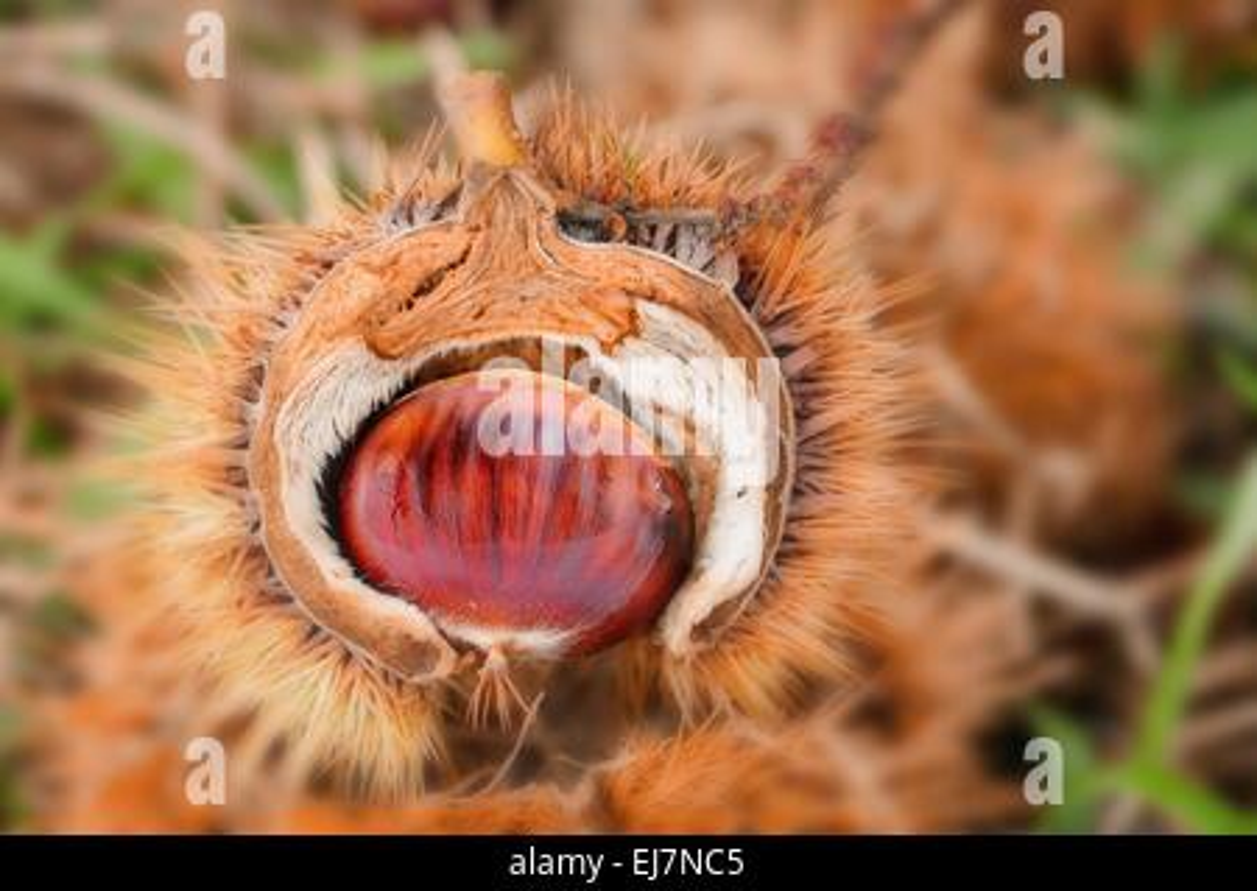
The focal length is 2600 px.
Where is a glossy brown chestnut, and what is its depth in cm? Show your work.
Location: (518, 512)
Endpoints: (344, 465), (688, 560)
Apparent size = sqrt((688 - 344)^2 + (560 - 465)^2) = 357 px
Real size ≈ 3.0 cm
Distance from the camera = focal length * real size / apparent size = 2600 * 3.0 / 357 = 21.8 cm
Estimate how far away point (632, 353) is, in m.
0.21
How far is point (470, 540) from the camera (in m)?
0.22
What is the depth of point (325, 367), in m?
0.21
